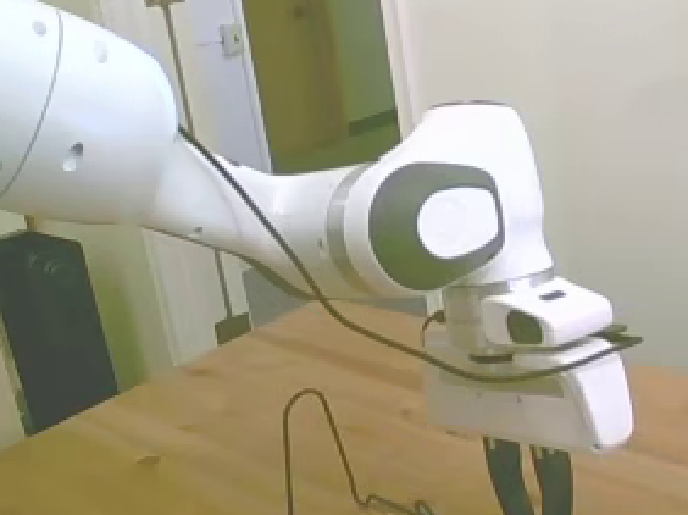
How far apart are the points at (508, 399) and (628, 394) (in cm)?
9.5
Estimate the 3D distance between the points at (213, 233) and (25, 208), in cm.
16.9
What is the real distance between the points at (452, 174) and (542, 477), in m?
0.242
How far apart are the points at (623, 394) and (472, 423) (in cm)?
14.4
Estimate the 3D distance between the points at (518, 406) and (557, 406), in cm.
4.2
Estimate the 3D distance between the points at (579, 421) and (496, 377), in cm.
8.7
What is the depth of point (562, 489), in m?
0.703
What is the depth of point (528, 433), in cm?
70.5
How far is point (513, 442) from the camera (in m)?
0.754
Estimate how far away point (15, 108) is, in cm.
45.4
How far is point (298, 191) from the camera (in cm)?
69.2
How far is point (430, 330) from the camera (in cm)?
80.2
